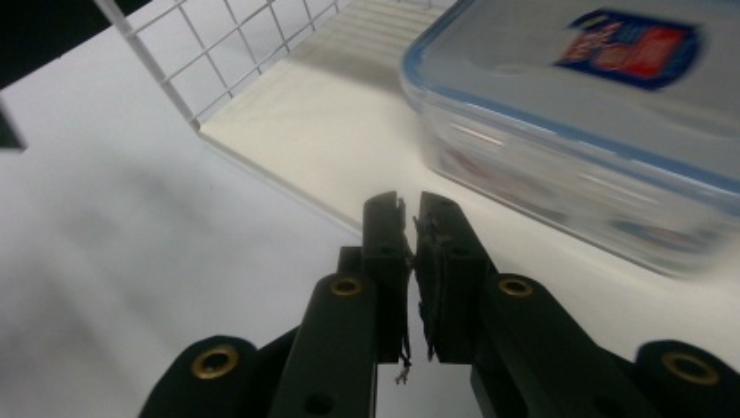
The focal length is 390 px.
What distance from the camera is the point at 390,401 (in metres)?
0.13

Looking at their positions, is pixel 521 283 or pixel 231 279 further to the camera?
pixel 231 279

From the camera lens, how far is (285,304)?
16.3cm

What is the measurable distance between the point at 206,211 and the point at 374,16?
0.17 meters

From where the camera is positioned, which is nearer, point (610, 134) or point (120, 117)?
point (610, 134)

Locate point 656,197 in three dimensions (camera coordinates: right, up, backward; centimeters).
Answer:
(7.6, 0.3, -10.2)

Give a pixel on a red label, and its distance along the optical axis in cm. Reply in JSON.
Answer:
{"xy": [637, 50], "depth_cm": 11.8}

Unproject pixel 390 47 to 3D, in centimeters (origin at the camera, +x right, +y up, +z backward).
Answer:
(1.2, 9.8, -23.4)

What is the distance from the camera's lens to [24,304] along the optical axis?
18.8cm

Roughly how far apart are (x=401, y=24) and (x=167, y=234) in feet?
0.61

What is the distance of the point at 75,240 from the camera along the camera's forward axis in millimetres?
207

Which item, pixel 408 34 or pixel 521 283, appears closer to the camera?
pixel 521 283

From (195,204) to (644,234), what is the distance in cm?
19.8

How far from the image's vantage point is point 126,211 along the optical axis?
213 millimetres

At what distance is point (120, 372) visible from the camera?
159 mm

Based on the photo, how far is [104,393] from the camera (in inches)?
6.08

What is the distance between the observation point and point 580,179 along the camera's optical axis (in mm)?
115

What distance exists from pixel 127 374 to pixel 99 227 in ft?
0.30
